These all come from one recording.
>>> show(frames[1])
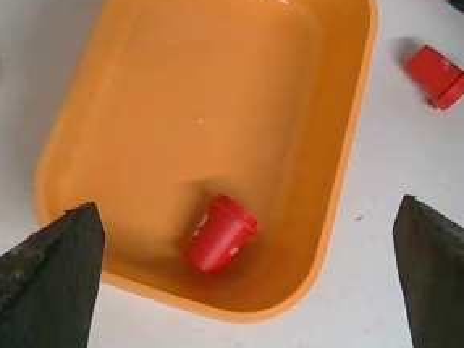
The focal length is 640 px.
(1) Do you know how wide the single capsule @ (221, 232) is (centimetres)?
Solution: 2.9 centimetres.
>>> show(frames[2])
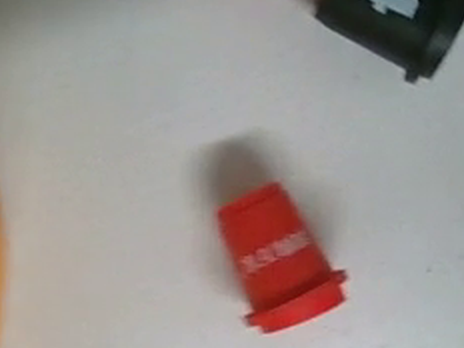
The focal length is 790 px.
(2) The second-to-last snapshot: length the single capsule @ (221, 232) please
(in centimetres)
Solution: 4.6 centimetres.
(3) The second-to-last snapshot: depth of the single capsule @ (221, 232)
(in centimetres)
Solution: 37.5 centimetres.
